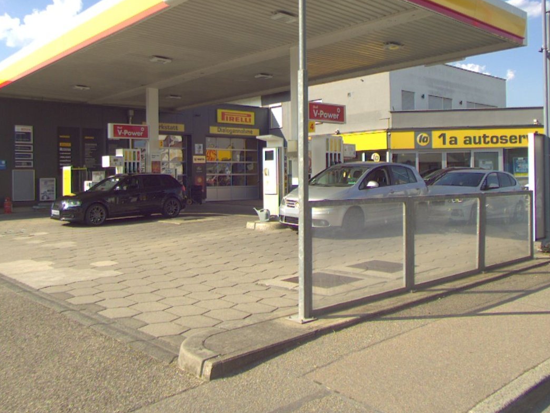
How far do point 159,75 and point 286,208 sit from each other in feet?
29.0

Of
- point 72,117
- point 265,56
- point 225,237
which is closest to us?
point 225,237

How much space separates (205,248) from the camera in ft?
32.0

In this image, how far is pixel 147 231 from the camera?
12.6 m

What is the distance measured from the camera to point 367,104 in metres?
25.2

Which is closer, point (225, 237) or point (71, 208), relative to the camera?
point (225, 237)

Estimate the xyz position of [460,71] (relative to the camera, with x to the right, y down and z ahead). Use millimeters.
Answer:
(9975, -7016, 28667)

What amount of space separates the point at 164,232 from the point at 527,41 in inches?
415

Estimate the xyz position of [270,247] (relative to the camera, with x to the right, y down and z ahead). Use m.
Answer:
(-0.10, 0.71, 9.82)

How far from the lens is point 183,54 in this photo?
14797 mm

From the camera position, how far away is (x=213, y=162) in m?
33.7

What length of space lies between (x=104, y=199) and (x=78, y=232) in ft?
6.85

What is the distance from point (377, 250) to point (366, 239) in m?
1.21

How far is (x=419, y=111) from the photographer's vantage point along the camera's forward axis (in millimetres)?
24170

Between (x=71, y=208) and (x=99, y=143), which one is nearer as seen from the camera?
(x=71, y=208)

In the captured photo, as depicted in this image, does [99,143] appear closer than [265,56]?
No

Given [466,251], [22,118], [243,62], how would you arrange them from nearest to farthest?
[466,251]
[243,62]
[22,118]

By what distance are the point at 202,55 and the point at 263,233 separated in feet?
20.4

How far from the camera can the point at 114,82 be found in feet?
61.4

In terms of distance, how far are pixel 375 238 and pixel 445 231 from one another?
6.85 ft

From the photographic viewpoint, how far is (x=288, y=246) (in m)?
9.89

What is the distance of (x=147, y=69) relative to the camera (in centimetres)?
1673

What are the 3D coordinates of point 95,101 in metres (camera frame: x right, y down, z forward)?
(-8.01, -4.52, 22.65)
